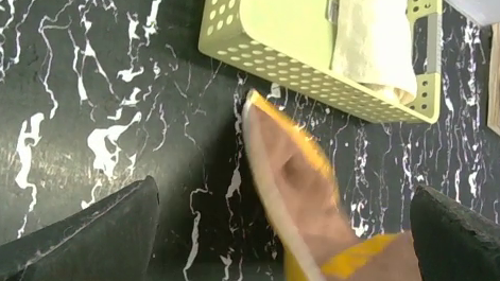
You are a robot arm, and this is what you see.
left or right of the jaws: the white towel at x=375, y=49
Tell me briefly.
Looks like right.
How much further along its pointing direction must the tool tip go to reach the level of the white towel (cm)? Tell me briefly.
31.7 cm along the approach axis.
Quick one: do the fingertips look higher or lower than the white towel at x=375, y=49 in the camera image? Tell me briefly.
The fingertips are lower in the camera image.
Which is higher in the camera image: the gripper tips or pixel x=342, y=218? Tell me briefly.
In the camera image, the gripper tips appear higher than pixel x=342, y=218.
